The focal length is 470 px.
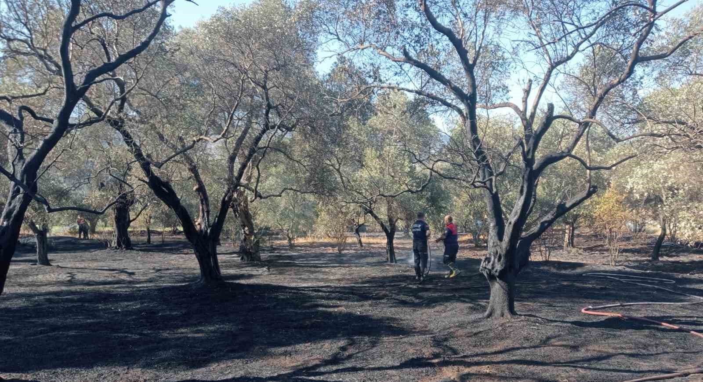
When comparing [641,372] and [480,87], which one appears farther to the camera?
[480,87]

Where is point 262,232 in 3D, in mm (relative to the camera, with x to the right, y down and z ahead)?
(-3427, 1574, 18203)

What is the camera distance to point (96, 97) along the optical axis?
8992 millimetres

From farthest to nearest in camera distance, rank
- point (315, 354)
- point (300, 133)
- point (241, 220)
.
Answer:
point (241, 220), point (300, 133), point (315, 354)

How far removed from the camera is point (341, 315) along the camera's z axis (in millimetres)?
8133

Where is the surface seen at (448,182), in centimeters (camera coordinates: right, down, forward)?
(396, -33, 1933)

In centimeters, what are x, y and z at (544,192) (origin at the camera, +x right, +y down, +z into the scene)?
(885, 9, 2183)

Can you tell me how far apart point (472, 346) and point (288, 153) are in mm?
7323

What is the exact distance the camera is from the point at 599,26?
6477mm

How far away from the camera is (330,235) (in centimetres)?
2488

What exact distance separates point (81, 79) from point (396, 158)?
10275mm

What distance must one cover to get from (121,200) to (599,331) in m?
11.1

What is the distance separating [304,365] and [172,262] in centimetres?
1422

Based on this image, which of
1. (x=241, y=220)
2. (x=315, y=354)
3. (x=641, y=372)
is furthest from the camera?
(x=241, y=220)

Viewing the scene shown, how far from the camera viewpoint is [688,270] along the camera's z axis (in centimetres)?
1686

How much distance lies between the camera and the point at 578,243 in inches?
1137

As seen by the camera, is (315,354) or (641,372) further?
(315,354)

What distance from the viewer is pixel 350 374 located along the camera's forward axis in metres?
4.92

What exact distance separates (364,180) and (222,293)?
7034 millimetres

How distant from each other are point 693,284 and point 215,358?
11.7 meters

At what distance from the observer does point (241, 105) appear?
36.2 feet

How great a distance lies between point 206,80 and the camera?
1027 cm

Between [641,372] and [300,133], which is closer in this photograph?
[641,372]
